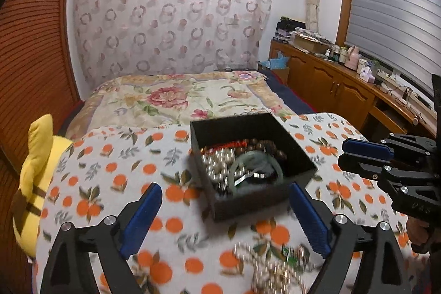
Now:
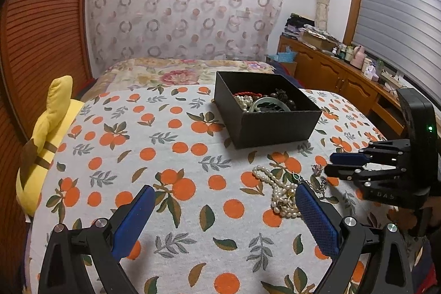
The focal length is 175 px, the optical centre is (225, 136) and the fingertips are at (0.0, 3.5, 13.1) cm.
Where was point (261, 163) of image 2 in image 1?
[243, 239]
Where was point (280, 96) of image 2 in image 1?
[267, 146]
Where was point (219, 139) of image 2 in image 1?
[196, 209]
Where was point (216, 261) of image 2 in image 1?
out of view
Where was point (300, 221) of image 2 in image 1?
out of view
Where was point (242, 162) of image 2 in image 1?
[221, 239]
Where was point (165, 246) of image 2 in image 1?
out of view
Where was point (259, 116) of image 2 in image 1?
[235, 201]
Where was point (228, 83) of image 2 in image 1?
[202, 140]
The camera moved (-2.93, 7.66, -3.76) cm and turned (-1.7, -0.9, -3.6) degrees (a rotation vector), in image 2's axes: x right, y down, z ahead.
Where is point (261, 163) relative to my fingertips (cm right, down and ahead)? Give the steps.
Match in image 1: (243, 239)
Lens distortion: too large to triangulate
Estimated depth ≈ 21.1 cm
Right of the camera ≈ 4.5 cm
Down from the camera ≈ 3.4 cm
From the fingertips = (right, down, depth) − fingertips = (4.5, 3.4, 21.1) − (0.0, 3.5, 13.1) = (4.5, -0.1, 8.0) cm
Between the fingers? no
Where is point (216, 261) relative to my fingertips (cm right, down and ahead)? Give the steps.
Match in image 1: out of view, so can't triangulate
Estimated depth ≈ 12.0 cm
Right of the camera ≈ -0.8 cm
Down from the camera ≈ 10.5 cm
From the fingertips = (right, down, depth) − fingertips = (-0.8, 10.5, 12.0) − (0.0, 3.5, 13.1) = (-0.8, 7.0, -1.1) cm
Between the fingers? no
